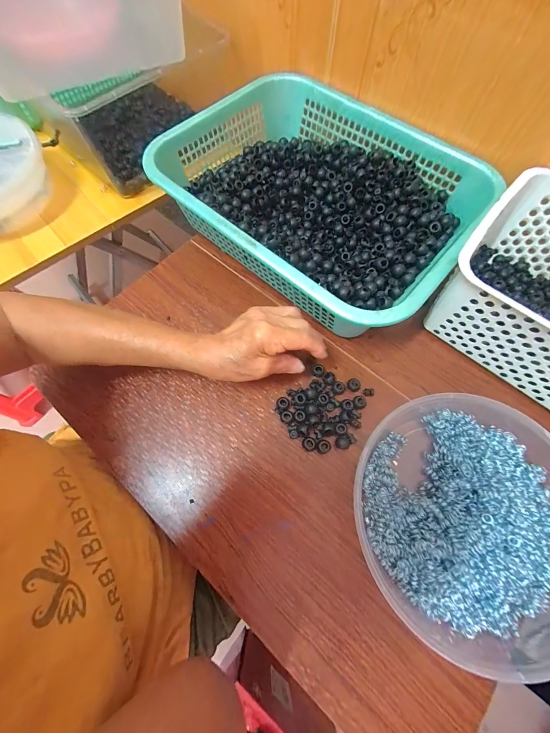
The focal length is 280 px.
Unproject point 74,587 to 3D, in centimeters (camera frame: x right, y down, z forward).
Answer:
(-15.1, 16.7, 20.8)

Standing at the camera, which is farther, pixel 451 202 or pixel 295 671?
pixel 451 202

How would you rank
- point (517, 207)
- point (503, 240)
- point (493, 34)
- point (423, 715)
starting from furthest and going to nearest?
point (503, 240) → point (517, 207) → point (493, 34) → point (423, 715)

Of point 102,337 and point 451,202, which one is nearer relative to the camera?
point 102,337

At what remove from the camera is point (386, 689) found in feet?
0.792

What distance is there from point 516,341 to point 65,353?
1.487ft

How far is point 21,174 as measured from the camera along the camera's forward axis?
487 millimetres

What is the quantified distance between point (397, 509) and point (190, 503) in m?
0.215

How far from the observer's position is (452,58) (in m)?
0.311

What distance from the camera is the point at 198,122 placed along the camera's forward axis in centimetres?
38.0

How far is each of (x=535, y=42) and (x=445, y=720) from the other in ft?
2.055

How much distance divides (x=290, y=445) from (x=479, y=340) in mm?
249

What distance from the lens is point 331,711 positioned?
23.4 centimetres

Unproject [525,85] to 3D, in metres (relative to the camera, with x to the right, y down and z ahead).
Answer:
(0.264, -0.296, 0.290)

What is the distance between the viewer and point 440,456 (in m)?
0.300

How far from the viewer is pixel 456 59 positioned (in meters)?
0.310

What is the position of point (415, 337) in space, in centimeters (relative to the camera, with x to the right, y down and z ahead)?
(18.5, -3.8, 36.4)

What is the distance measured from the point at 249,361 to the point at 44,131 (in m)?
0.700

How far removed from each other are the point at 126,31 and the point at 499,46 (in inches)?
22.39

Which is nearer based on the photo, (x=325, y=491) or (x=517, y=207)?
(x=325, y=491)

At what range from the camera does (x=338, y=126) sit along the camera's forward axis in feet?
1.366

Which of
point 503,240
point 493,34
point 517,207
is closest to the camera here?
point 493,34

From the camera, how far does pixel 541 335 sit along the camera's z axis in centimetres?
26.0
